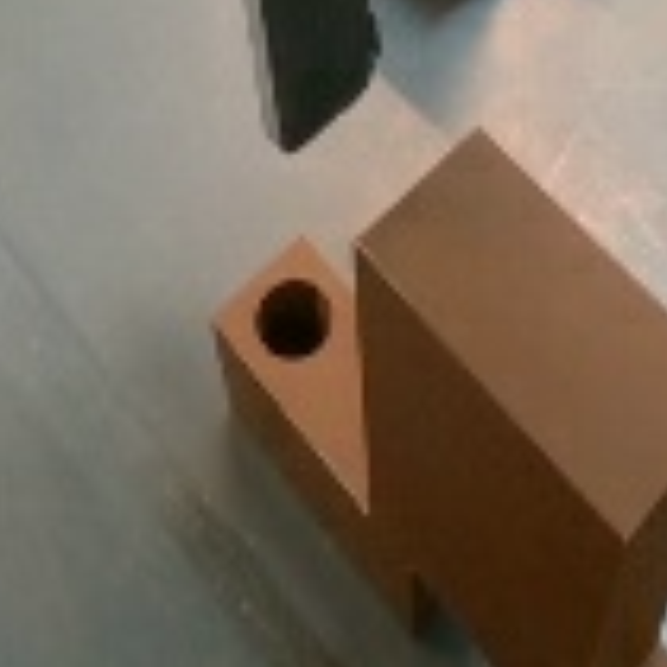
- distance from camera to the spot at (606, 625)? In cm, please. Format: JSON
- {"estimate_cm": 15.7}
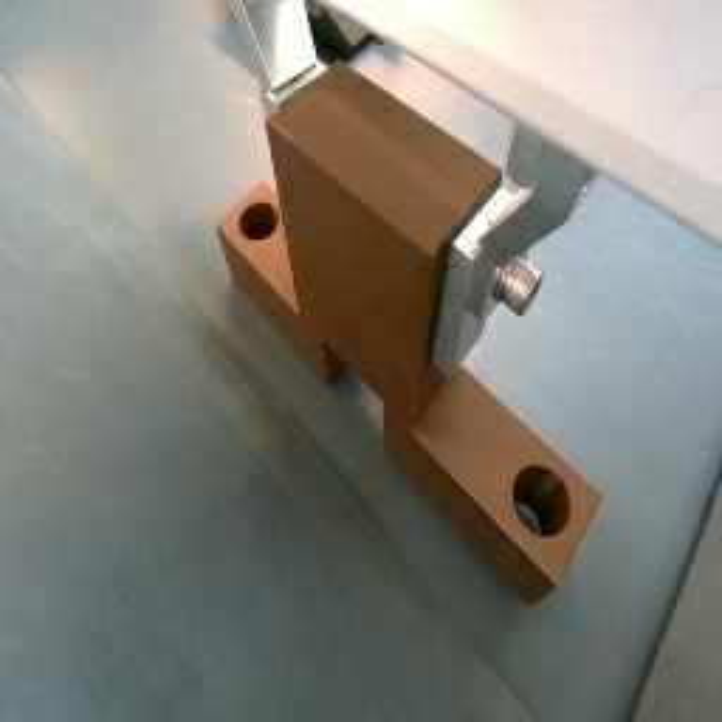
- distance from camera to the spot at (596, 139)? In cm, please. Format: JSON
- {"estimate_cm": 6.4}
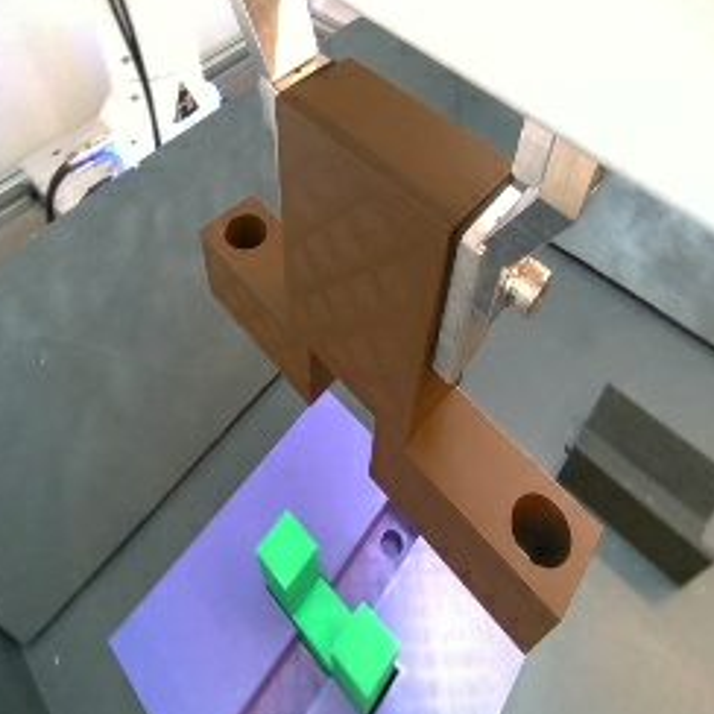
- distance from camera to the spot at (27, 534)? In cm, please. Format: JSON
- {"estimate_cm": 36.3}
